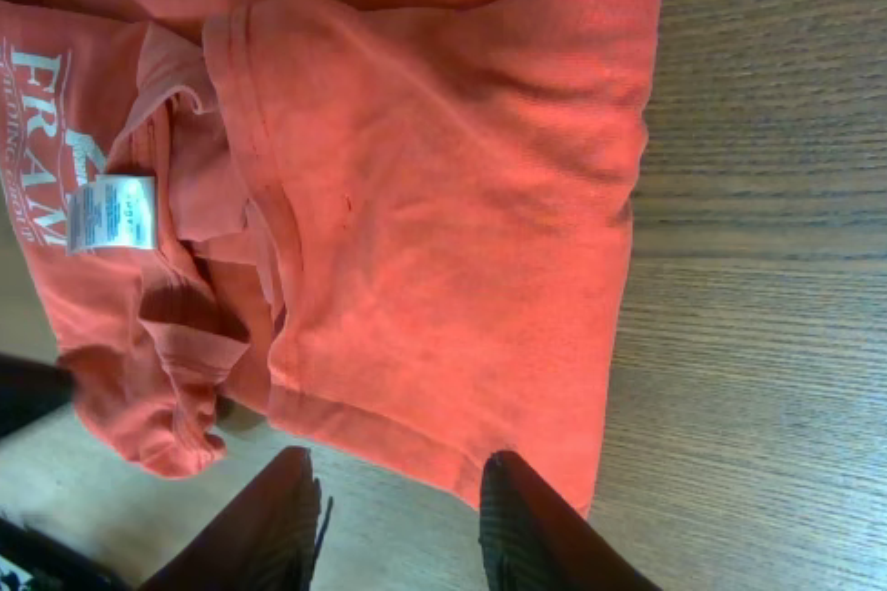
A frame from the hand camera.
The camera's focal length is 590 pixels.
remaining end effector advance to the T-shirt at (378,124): 12.2 cm
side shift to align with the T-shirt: left 0.6 cm
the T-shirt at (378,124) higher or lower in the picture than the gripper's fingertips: higher
